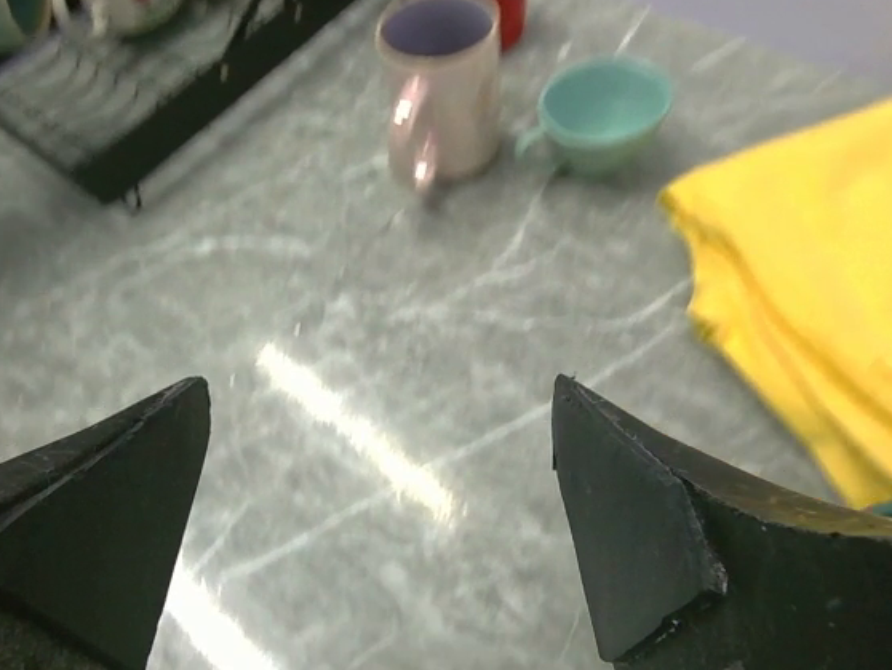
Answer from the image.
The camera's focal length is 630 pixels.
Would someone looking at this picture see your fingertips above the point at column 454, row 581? Yes.
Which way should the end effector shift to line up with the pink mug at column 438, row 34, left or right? Right.
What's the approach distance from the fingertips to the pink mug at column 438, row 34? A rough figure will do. 38 cm.
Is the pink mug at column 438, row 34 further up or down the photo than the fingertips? Up.
